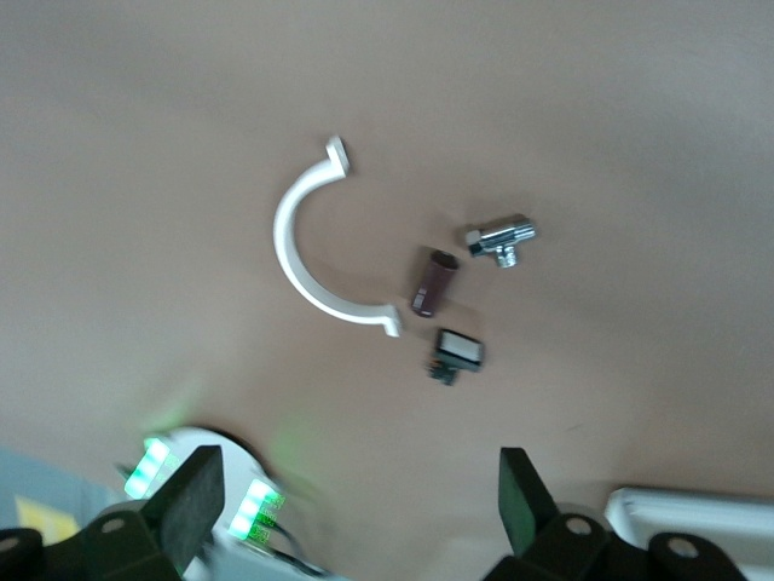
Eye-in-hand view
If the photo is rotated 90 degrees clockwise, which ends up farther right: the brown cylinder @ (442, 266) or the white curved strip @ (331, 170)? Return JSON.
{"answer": "the white curved strip"}

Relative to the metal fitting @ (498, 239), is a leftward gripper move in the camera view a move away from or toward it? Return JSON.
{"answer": "away from"}

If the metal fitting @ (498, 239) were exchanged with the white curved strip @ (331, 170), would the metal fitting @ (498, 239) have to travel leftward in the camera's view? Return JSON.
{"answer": "yes"}

